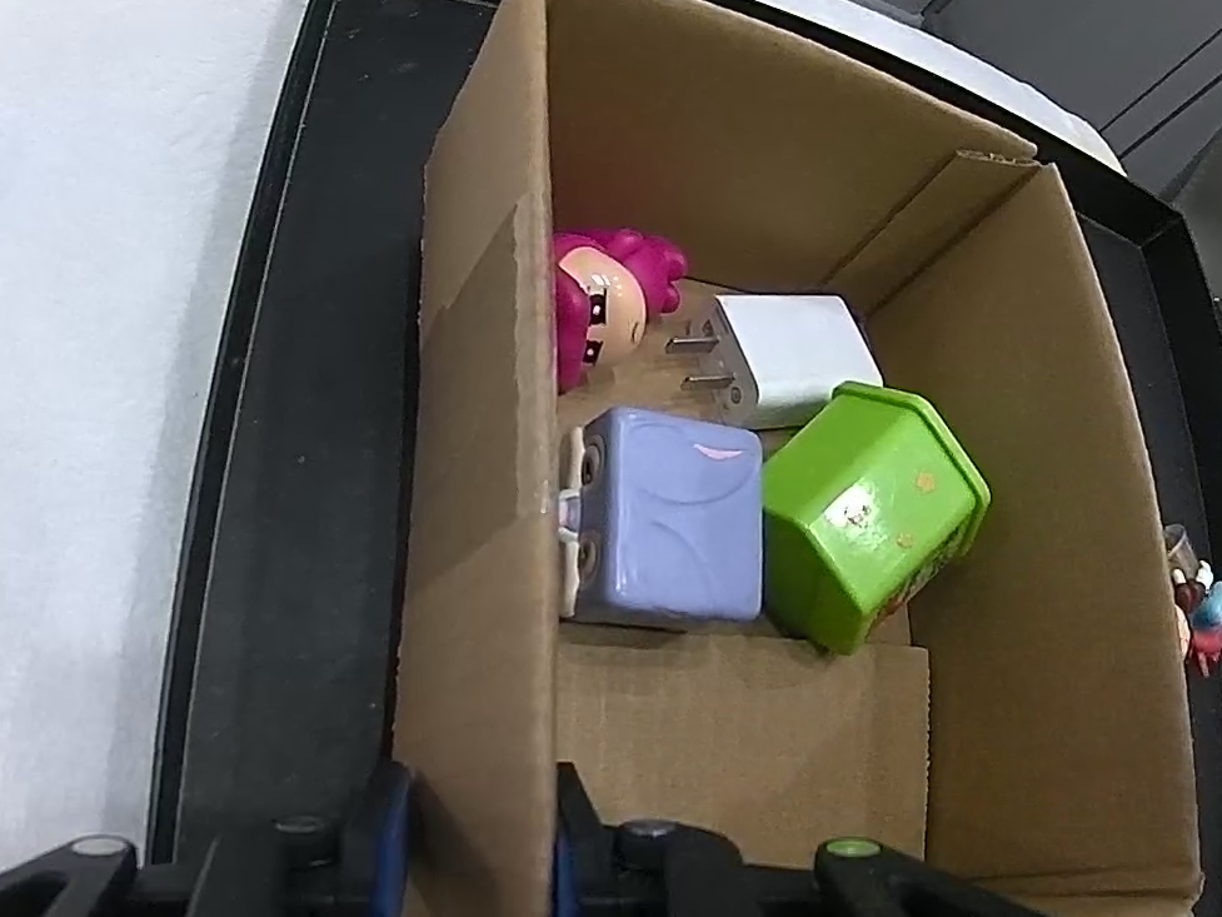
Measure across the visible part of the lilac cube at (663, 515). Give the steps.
Physical size: about 4.5 cm
Edge pixels: (663, 413), (663, 627)
Size in the image = 627 - 413 = 214 px
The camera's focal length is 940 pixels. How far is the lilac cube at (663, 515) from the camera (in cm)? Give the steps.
Depth = focal length * physical size / size in the image = 940 * 4.5 / 214 = 19.8 cm
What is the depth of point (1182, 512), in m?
0.33
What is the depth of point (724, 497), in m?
0.20
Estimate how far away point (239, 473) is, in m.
0.22
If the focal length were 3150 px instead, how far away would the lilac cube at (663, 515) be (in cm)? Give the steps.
Depth = focal length * physical size / size in the image = 3150 * 4.5 / 214 = 66.2 cm
